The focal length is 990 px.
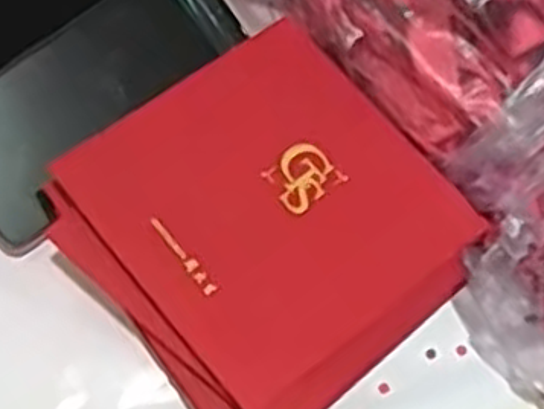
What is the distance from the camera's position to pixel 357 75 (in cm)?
46.6

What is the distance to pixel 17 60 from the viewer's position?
1.583 feet

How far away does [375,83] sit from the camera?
1.519 feet

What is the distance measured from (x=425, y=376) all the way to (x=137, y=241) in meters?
0.15

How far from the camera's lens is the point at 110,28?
49.0 cm

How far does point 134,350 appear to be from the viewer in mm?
467

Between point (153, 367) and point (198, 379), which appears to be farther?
point (153, 367)

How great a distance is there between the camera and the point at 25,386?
1.504ft

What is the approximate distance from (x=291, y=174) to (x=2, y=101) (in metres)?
0.15

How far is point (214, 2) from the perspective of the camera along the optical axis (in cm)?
51.4

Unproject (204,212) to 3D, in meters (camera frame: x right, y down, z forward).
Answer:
(-0.029, 0.004, 0.431)

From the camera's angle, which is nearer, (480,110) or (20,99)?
(480,110)

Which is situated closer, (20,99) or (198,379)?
(198,379)

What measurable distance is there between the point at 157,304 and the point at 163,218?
3.7 cm

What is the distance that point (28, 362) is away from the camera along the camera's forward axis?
0.46 meters

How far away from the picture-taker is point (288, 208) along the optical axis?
1.432 ft

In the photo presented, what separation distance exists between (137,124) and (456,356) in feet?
0.61

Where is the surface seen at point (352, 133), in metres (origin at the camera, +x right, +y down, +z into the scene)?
(0.037, -0.033, 0.456)

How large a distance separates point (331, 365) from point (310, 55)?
146mm

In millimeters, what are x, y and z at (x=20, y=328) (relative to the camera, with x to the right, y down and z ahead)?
(-121, 60, 468)
